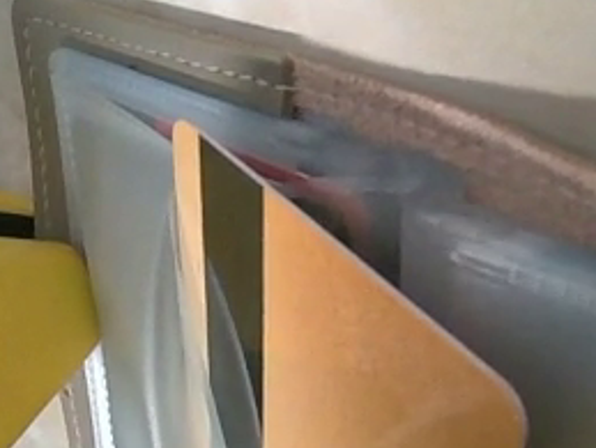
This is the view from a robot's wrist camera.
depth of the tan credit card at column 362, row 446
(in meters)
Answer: The tan credit card at column 362, row 446 sits about 0.089 meters away.
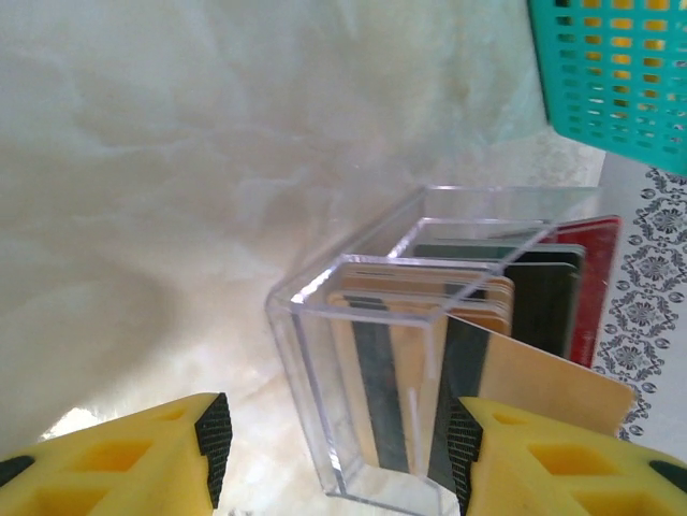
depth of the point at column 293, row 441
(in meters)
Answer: The point at column 293, row 441 sits about 0.156 meters away.
